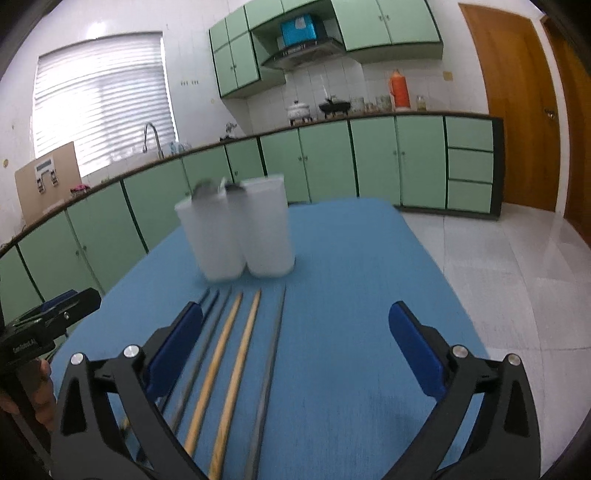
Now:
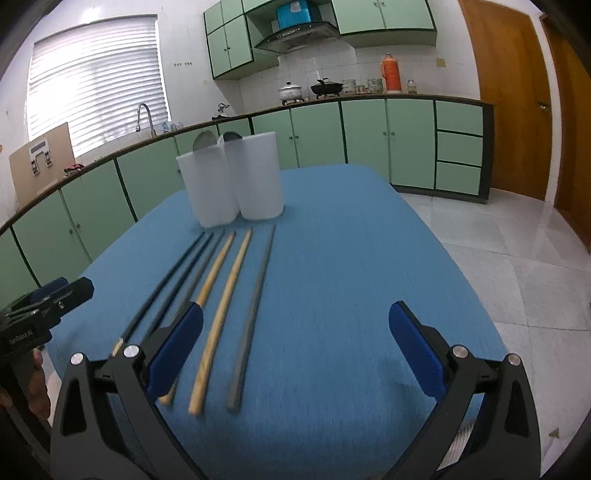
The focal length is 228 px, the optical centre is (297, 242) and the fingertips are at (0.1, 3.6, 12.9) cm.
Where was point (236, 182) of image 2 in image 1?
[242, 237]
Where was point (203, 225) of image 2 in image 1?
[208, 277]
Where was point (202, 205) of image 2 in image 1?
[206, 259]
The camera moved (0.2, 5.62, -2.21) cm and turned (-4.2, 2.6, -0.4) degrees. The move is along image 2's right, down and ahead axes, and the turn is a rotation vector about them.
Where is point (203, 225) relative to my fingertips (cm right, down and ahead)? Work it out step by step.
Match in image 1: (208, 277)
Lens distortion: too large to triangulate
Estimated depth ≈ 34.1 cm
Right of the camera ≈ -14.9 cm
Down from the camera ≈ -2.8 cm
Offset = (right, down, depth) - fingertips = (-14.9, -2.8, 34.1) - (0.1, 3.6, 12.9) = (-15.0, -6.4, 21.2) cm
Between the fingers? no
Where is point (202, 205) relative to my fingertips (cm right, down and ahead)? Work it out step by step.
Match in image 1: (206, 259)
Lens distortion: too large to triangulate
Estimated depth ≈ 32.3 cm
Right of the camera ≈ -14.5 cm
Down from the camera ≈ -5.6 cm
Offset = (right, down, depth) - fingertips = (-14.5, -5.6, 32.3) - (0.1, 3.6, 12.9) = (-14.6, -9.2, 19.4) cm
Between the fingers? no
